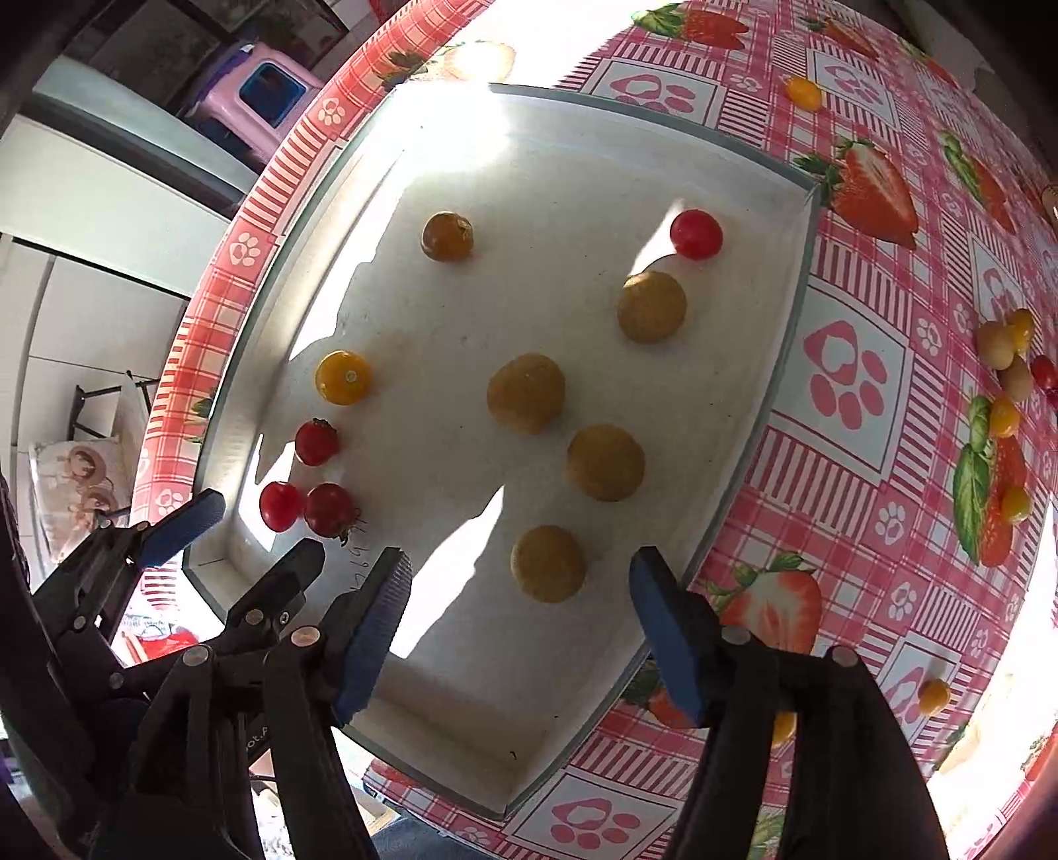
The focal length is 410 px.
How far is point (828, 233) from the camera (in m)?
0.13
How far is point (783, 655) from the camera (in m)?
0.07
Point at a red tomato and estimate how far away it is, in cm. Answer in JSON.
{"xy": [695, 234], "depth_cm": 12.8}
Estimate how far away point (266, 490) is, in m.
0.16
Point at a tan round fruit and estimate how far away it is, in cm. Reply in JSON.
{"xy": [549, 568], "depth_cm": 13.8}
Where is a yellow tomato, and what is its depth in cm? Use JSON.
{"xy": [343, 374], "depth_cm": 15.3}
